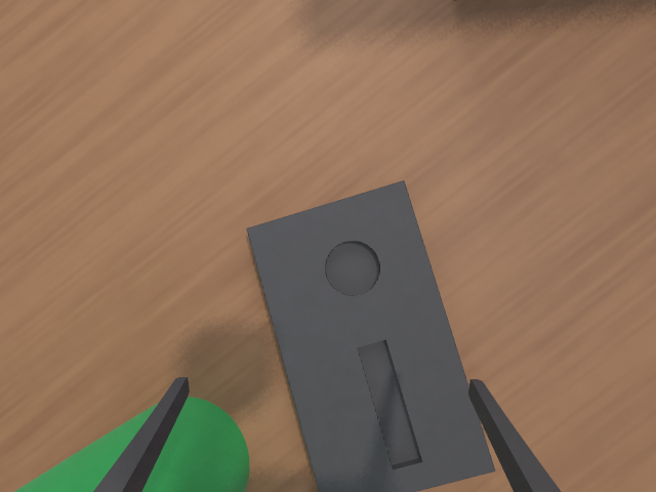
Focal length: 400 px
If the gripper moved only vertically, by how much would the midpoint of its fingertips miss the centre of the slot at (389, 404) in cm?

3.2 cm.

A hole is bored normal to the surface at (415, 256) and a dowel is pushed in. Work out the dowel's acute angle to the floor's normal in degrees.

0°.

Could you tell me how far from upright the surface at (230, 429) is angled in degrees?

1°.

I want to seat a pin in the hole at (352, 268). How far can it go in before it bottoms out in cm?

0.5 cm.

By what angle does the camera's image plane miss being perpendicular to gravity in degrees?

6°.

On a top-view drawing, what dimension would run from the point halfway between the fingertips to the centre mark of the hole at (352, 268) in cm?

3.3 cm.

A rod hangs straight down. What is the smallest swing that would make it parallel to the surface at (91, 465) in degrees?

0°.

